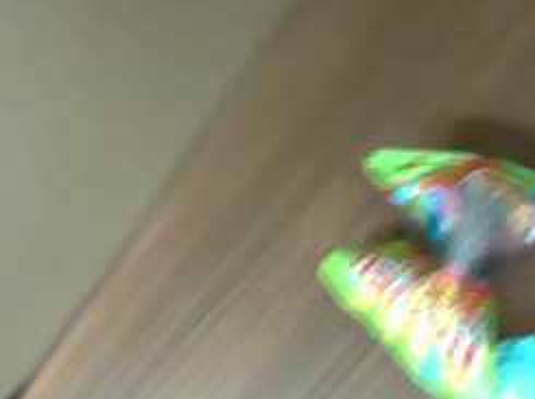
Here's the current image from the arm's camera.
Input: Measuring x from the photo's centre, increasing to the right, is the candy bag seen at column 422, row 306's horizontal error negative or positive?
a. negative
b. positive
Output: b
Input: If this photo were mirrored left to right, would the candy bag seen at column 422, row 306 end up on the left half?
a. no
b. yes
Output: b
